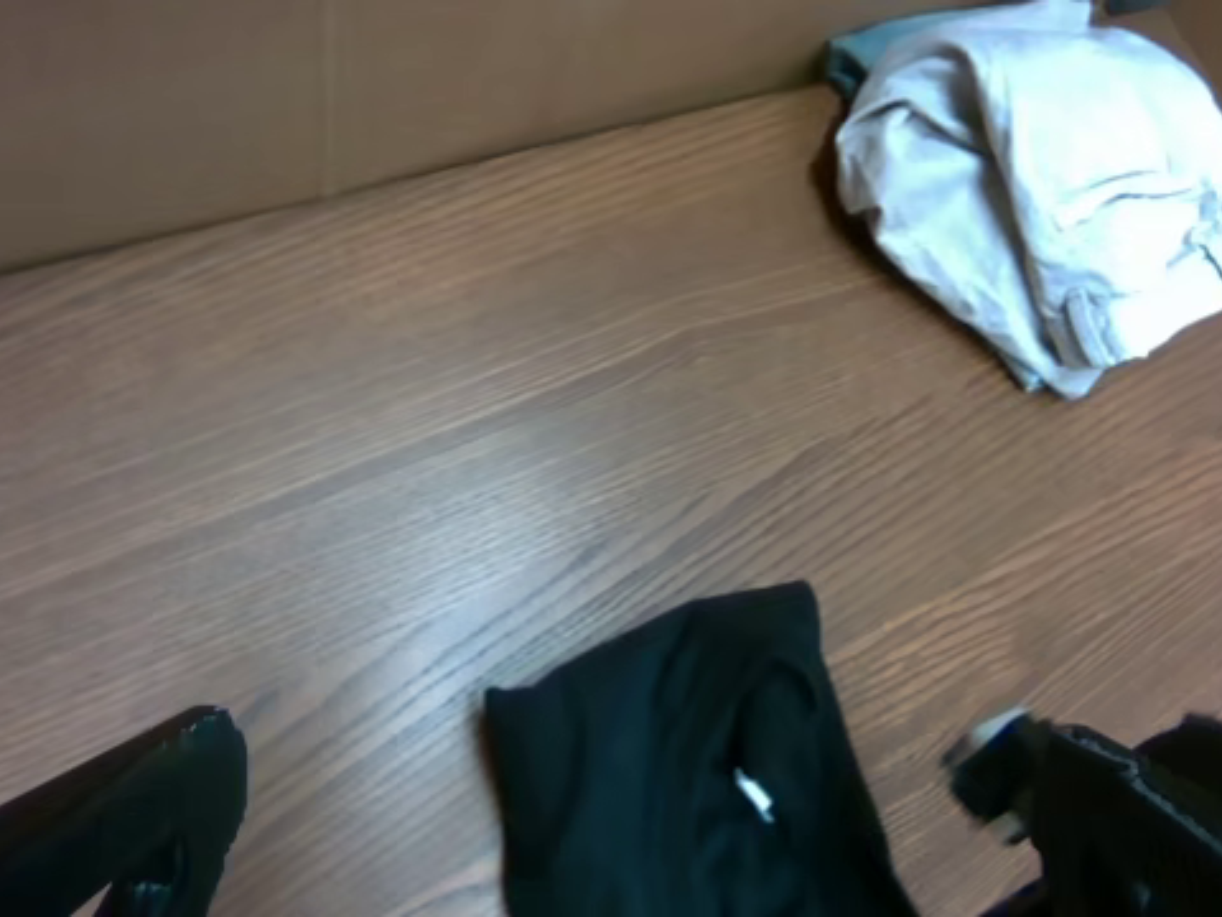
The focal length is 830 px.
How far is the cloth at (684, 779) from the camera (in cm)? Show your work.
Real span ≈ 20.2 cm
Endpoints: (501, 813), (852, 749)
Apparent span = sqrt((852 - 501)^2 + (813 - 749)^2) = 357 px
Distance = focal length * real span / apparent span = 830 * 20.2 / 357 = 47.0 cm
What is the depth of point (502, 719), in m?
0.43
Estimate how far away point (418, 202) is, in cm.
51.5
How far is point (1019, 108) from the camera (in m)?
0.53
